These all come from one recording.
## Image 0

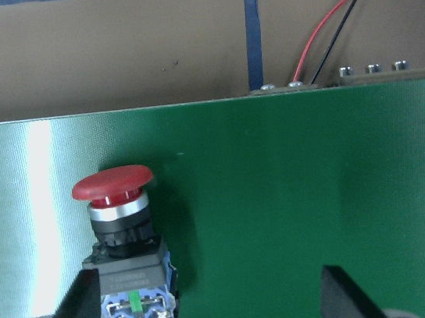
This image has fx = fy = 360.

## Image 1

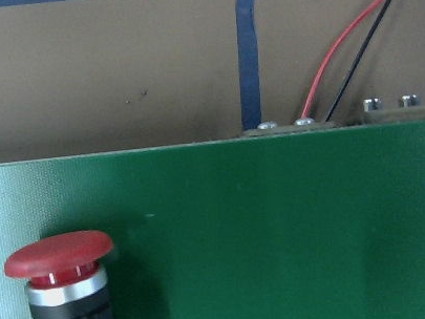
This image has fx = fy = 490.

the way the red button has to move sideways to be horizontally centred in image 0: right.
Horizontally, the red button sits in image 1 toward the left.
